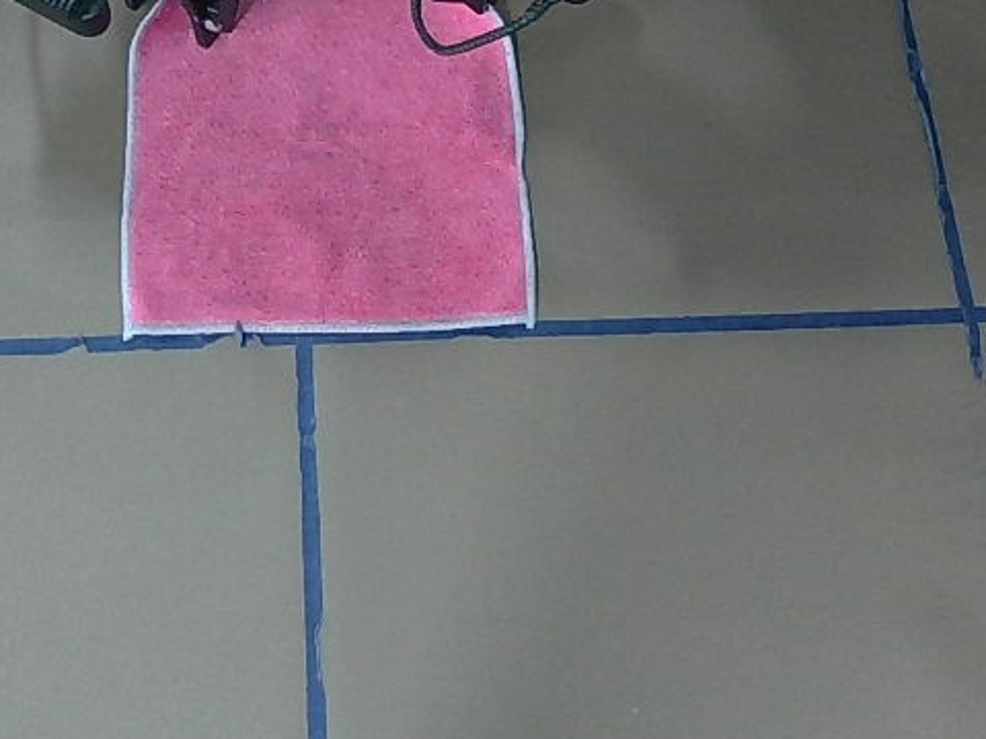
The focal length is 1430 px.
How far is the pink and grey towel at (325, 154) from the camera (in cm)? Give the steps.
Actual size ~ 24.8 cm
Endpoints: (124, 164), (526, 145)
Size in the image = sqrt((526 - 124)**2 + (164 - 145)**2) = 402 px
Distance from the camera = focal length * actual size / size in the image = 1430 * 24.8 / 402 = 88.2 cm
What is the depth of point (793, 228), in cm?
87.8
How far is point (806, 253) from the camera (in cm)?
87.3
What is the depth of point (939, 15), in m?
0.941
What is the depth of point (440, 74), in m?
0.906
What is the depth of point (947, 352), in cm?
84.7
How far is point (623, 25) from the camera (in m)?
0.929
